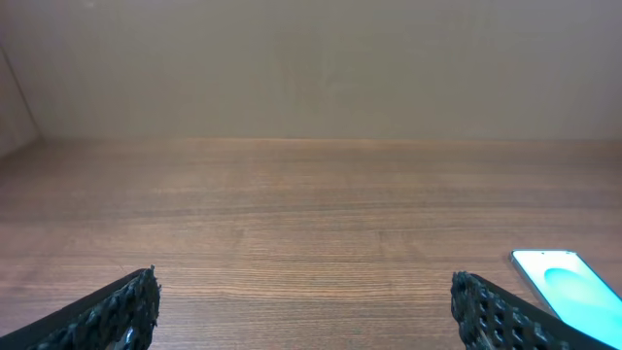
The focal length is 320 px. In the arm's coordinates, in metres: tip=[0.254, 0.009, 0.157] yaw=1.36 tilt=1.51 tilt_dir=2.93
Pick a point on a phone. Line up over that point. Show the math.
Phone: pixel (569, 287)
Going straight down, the gripper lands: below the picture
Error right in the picture: about 0.250 m
Error up in the picture: about 0.143 m
Picture right, in the arm's axes = (cos(yaw), sin(yaw)) = (cos(1.36), sin(1.36)) = (0.209, 0.978)
Picture up, in the arm's axes = (-sin(yaw), cos(yaw)) = (-0.978, 0.209)
Move = error right * picture right + error up * picture up = 0.250 * (0.209, 0.978) + 0.143 * (-0.978, 0.209) = (-0.088, 0.274) m
Goal = tip + move = (0.254, 0.009) + (-0.088, 0.274) = (0.166, 0.283) m
Length of the move = sqrt((-0.088)^2 + 0.274^2) = 0.288 m
Lined up to begin with (within 0.02 m)? 0.288 >= 0.02, so no
